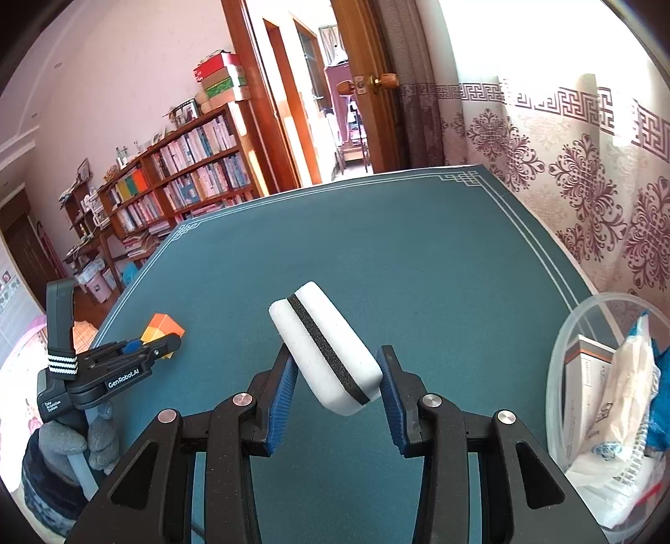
distance from camera to point (222, 163) (metres): 1.317
farther from camera (point (422, 461) vs point (215, 298)): point (215, 298)
distance camera to point (538, 282) (metres): 0.213
sensor-to-point (234, 135) distance (metres): 1.142
estimated depth of point (456, 342) (metres): 0.199
point (369, 281) observed depth (metres): 0.278
